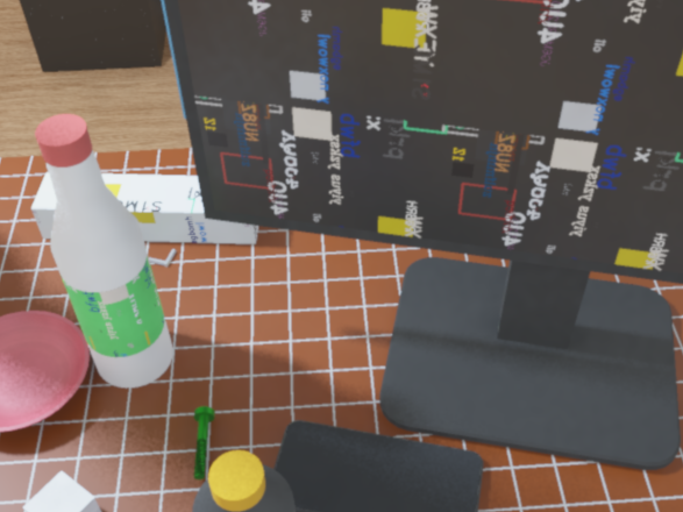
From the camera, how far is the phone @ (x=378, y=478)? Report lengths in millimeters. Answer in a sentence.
The depth at the phone @ (x=378, y=478) is 606 millimeters.
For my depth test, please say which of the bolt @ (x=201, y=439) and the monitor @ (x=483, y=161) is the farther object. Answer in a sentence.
Looking at the bolt @ (x=201, y=439) and the monitor @ (x=483, y=161), the one further back is the bolt.
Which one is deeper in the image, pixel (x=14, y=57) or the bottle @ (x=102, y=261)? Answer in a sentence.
Of the bottle @ (x=102, y=261) and pixel (x=14, y=57), the more remote from the camera is pixel (x=14, y=57).
